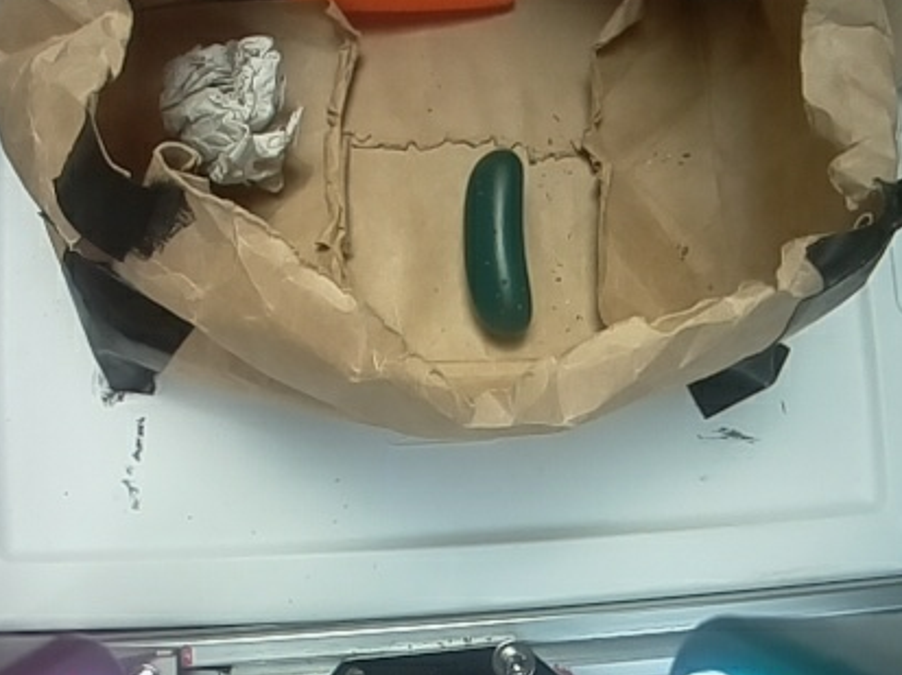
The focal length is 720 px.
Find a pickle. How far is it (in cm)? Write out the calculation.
Location: (494, 241)
Opposite edges: (489, 154), (502, 341)
Size in the image = √((502 - 489)² + (341 - 154)²) = 187 px
Real size ≈ 7.2 cm
Distance from the camera = focal length · real size / size in the image = 720 · 7.2 / 187 = 27.7 cm
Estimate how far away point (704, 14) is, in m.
0.28
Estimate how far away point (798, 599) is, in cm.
28.1
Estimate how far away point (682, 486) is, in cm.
28.4
